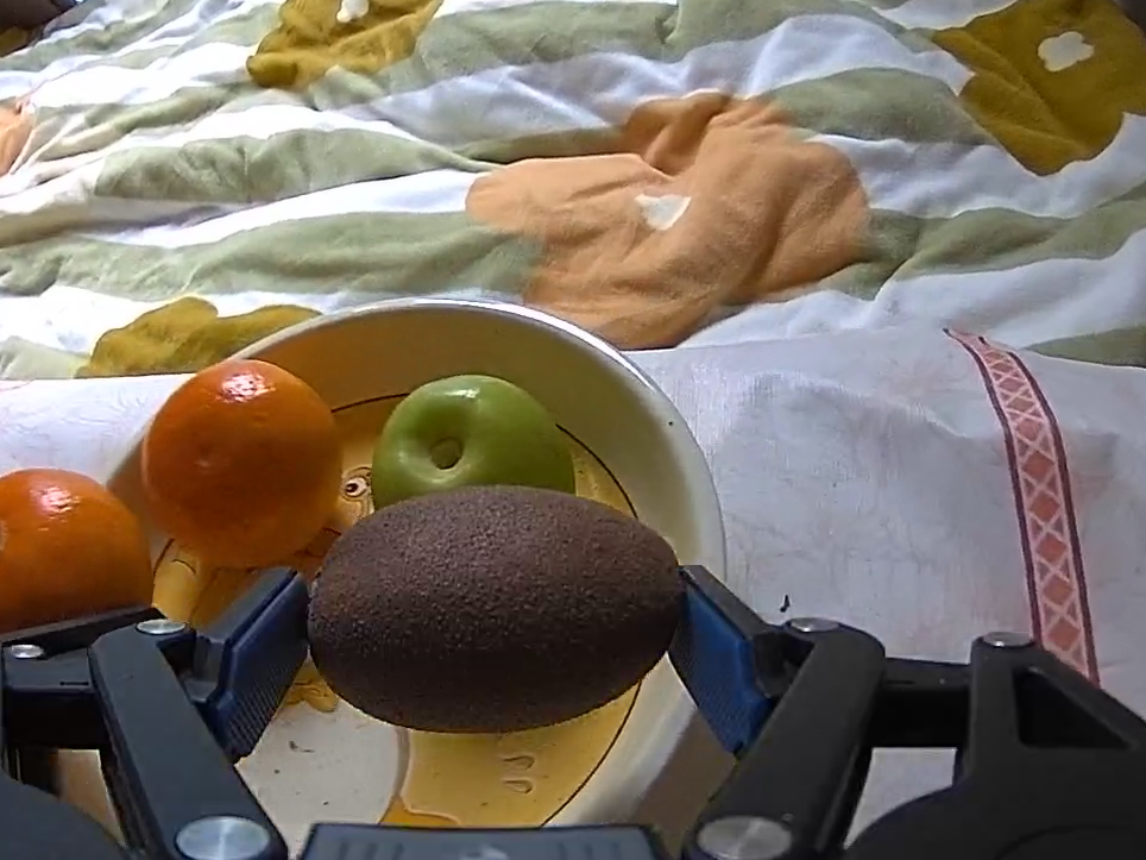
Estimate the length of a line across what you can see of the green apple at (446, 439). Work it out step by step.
True size ≈ 4.8 cm
Edges: (374, 446), (559, 430)
Size in the image = √((559 - 374)² + (446 - 430)²) = 186 px
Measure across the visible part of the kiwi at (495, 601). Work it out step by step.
True size ≈ 3.6 cm
Edges: (495, 487), (495, 730)
Size in the image = 730 - 487 = 243 px
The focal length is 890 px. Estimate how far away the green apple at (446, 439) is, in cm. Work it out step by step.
Distance from the camera = focal length × true size / size in the image = 890 × 4.8 / 186 = 23.0 cm
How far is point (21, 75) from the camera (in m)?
1.180
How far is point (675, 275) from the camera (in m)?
0.560
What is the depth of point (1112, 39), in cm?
55.2
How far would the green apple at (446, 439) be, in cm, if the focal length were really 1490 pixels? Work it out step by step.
Distance from the camera = focal length × true size / size in the image = 1490 × 4.8 / 186 = 38.5 cm
